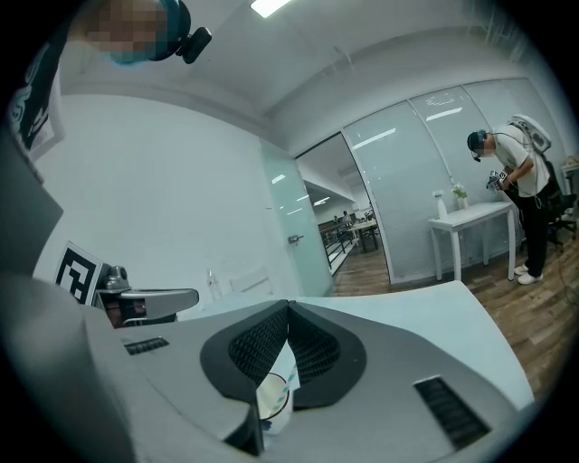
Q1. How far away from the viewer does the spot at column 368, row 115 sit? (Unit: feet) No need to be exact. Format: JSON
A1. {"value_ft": 5}

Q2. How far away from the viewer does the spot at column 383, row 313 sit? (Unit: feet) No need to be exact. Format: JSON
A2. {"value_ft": 1}

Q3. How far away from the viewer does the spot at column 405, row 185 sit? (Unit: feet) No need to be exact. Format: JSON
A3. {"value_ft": 4}

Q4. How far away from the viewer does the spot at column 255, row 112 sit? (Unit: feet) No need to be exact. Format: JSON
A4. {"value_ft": 6}

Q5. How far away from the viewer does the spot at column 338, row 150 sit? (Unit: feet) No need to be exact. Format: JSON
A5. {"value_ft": 7}

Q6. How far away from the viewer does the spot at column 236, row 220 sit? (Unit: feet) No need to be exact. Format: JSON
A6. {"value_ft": 4}

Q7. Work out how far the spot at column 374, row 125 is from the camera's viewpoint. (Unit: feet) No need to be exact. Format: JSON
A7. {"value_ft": 5}

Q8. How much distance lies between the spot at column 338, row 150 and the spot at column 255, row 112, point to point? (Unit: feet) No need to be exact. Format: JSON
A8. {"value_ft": 5}

